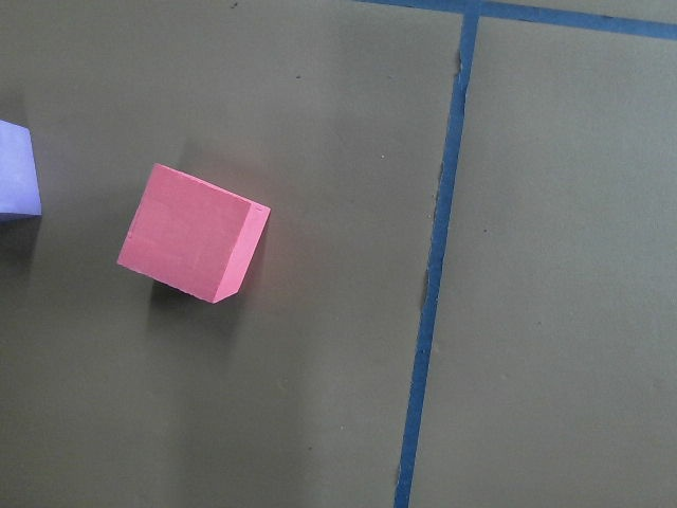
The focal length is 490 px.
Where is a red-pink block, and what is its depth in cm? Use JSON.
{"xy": [194, 235], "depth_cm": 27.4}
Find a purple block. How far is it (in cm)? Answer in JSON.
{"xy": [19, 195], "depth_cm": 31.6}
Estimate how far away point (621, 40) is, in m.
0.322
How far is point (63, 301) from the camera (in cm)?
34.0
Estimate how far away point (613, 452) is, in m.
0.332
